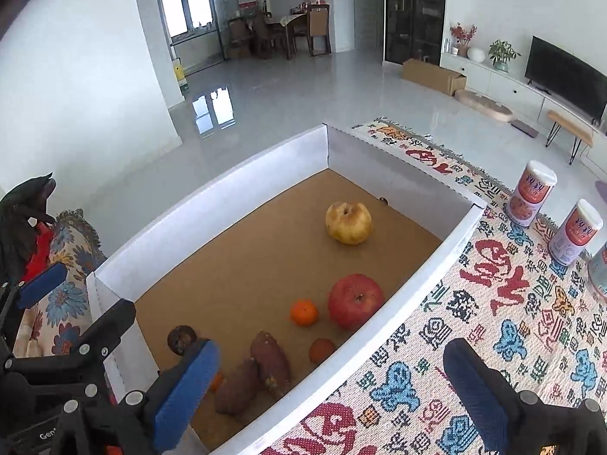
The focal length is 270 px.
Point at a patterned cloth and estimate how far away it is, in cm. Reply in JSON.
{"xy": [393, 453], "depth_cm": 23.3}
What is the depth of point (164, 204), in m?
1.274
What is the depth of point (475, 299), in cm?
33.2
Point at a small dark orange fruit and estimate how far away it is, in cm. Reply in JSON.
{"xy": [302, 312], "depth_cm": 30.9}
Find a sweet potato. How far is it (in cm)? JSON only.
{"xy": [273, 365], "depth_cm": 26.4}
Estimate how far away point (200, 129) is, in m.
1.788
